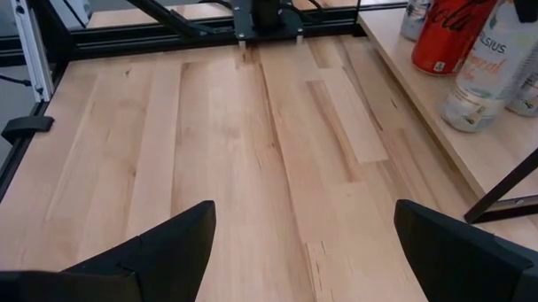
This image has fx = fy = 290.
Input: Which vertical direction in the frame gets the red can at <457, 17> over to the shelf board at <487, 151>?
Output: Down
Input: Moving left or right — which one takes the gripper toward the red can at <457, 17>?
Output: Right
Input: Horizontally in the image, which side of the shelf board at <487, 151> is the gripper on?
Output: Left
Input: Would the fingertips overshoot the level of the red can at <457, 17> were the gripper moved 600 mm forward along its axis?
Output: Yes
